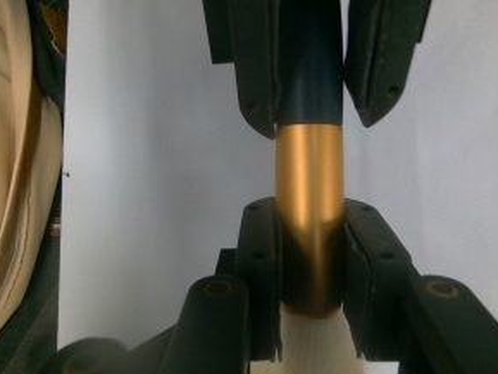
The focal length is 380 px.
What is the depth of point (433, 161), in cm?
14.1
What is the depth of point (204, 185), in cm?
14.9
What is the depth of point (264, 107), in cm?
7.8
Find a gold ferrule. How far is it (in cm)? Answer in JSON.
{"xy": [311, 199], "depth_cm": 7.7}
